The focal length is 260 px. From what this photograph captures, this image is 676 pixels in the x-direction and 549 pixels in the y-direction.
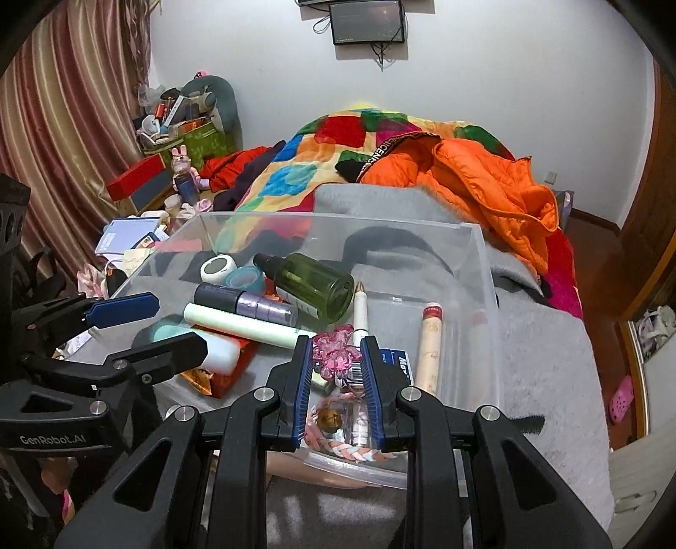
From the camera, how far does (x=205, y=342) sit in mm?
117

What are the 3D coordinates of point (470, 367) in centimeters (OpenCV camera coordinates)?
(7.8, 4.9, 12.7)

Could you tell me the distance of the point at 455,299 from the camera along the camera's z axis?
186mm

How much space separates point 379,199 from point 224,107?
166.1cm

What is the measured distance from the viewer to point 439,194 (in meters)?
0.363

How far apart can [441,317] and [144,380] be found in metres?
0.190

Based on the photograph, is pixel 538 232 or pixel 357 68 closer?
pixel 538 232

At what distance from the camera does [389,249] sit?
190mm

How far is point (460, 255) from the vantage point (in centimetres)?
17.3

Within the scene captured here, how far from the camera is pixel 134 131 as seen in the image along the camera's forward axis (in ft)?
4.185

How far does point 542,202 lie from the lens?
0.345 m

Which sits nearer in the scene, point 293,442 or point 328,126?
point 293,442

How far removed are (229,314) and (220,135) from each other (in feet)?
5.859

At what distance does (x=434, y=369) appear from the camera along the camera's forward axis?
0.152 meters

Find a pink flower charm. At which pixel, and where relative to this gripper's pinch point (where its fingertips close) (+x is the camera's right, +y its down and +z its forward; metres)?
(335, 348), offset (0.000, -0.004, -0.008)

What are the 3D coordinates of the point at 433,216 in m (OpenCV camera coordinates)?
(0.144, -0.092, 0.346)

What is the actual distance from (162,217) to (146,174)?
31.1 cm

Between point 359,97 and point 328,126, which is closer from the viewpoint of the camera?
point 328,126
